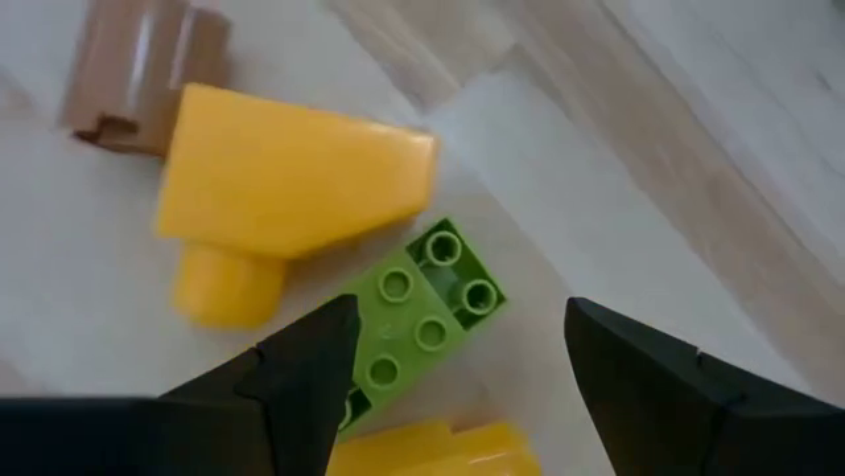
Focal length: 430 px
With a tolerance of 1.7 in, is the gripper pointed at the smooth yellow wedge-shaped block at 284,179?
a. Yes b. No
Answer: b
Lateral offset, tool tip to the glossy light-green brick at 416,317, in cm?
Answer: left by 1.2 cm
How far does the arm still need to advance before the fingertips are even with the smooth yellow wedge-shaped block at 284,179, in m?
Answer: 0.006 m
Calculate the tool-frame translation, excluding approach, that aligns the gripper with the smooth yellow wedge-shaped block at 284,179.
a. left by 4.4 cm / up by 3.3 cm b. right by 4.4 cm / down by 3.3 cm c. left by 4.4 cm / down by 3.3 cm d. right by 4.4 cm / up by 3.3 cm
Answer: a
